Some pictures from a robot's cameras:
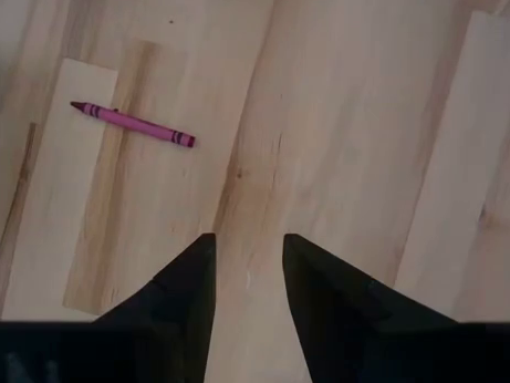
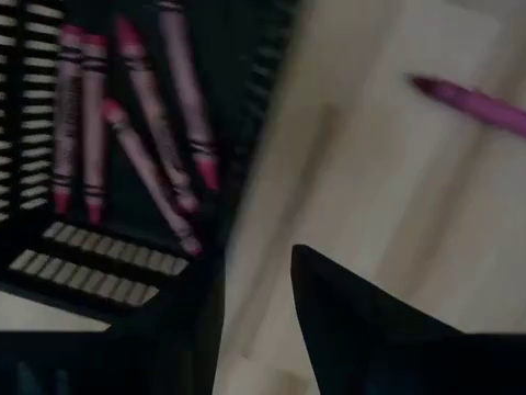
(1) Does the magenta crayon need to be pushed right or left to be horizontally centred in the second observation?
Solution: left
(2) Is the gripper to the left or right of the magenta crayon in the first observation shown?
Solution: right
